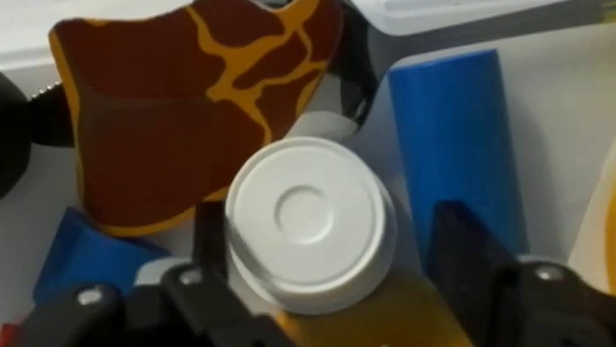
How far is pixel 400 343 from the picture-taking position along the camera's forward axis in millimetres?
185

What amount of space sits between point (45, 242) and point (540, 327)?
154 mm

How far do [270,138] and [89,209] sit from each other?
0.057 metres

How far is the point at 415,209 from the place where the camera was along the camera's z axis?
0.188m

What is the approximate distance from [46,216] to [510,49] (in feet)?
0.496

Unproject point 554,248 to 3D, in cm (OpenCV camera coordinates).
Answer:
(7.2, 2.2, 20.6)

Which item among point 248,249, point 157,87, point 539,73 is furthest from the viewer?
point 539,73

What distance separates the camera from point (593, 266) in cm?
20.3

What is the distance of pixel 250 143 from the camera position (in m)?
0.179

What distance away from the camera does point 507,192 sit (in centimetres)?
18.2

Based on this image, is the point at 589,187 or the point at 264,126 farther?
the point at 589,187

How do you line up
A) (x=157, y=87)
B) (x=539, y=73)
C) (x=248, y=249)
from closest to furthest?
(x=248, y=249) → (x=157, y=87) → (x=539, y=73)

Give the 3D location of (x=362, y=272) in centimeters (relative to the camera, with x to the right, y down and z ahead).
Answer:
(1.2, 2.3, 15.4)

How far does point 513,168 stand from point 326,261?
0.065 metres

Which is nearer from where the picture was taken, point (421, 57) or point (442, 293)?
point (442, 293)

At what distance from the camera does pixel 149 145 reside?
0.585 feet

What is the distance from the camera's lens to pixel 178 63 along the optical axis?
175 millimetres

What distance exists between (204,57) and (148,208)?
0.046 m

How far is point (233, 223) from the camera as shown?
0.153m

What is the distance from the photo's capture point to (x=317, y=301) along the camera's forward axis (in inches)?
6.28

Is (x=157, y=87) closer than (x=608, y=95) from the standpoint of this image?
Yes

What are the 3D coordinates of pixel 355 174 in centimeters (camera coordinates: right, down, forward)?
(1.1, 0.0, 15.5)

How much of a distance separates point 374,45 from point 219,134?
0.052 metres
